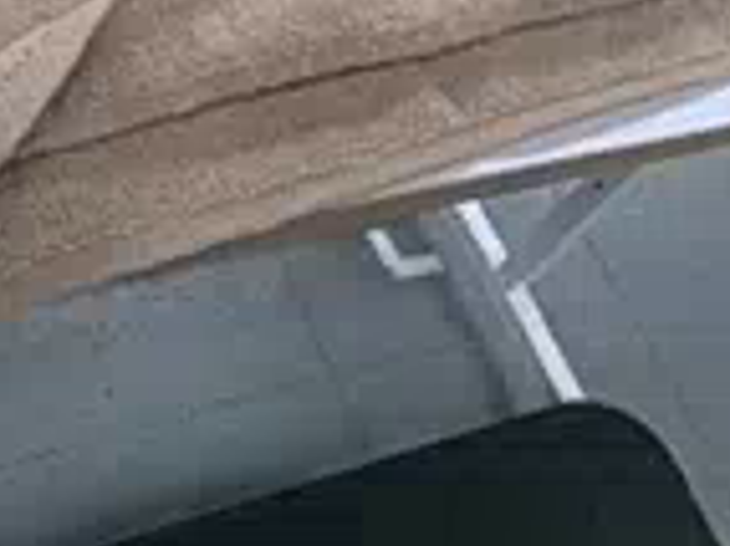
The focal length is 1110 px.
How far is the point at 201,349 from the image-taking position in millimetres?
1174

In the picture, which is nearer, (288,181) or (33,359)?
(288,181)

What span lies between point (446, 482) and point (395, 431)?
41.6 cm

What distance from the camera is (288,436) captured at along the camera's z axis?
1.165 m

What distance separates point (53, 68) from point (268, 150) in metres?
0.057

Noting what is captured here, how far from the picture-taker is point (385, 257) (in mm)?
1327

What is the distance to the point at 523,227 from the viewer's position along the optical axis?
1.338 m

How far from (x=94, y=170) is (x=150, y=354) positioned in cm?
91.6

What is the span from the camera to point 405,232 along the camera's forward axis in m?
1.341

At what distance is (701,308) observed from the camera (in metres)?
1.516

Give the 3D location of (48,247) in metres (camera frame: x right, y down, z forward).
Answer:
(-0.069, -0.006, 0.235)

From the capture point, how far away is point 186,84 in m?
0.272

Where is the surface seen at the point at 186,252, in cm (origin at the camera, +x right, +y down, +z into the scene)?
(-4.1, -0.5, 25.0)

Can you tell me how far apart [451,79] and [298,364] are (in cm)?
91.7

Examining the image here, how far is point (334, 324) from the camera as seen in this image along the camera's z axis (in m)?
1.258

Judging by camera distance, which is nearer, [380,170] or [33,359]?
[380,170]

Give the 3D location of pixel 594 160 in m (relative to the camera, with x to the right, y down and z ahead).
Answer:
(0.067, -0.034, 0.341)

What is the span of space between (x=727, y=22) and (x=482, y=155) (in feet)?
0.412

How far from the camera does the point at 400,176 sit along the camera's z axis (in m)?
0.290
